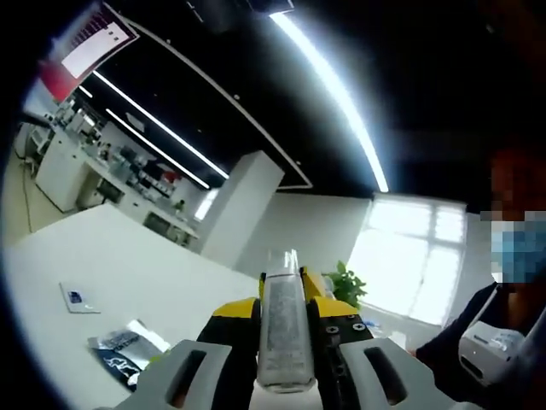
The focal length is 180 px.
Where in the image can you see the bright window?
(401, 269)

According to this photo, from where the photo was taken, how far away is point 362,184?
9.752ft

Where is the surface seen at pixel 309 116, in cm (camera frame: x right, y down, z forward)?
(37.5, -133.9, 217.7)

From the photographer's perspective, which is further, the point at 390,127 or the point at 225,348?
the point at 390,127

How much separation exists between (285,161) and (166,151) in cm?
374.2

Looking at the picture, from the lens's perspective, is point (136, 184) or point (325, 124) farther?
point (136, 184)

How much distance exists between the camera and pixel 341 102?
149.7 cm

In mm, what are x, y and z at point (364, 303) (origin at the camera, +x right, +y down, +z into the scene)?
(1171, 1239, 2144)

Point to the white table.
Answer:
(102, 265)

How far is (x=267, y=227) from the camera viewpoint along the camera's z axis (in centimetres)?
417.3

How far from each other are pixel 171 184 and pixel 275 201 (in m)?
3.017

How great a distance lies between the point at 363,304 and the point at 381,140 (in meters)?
2.260

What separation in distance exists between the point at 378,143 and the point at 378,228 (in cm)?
132.9

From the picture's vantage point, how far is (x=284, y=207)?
417.4 centimetres

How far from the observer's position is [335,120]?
2.061 metres

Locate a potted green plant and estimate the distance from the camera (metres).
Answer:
[345, 286], 1.047 metres

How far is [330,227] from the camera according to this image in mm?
3152

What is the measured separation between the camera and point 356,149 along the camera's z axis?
233.6 centimetres

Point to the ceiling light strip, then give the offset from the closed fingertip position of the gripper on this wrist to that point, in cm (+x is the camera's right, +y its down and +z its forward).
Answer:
[328,81], offset (44.8, -131.0, 119.7)

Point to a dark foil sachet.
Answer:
(128,348)

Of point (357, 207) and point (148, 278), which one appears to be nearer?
point (148, 278)

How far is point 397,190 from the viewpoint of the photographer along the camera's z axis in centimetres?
265.1
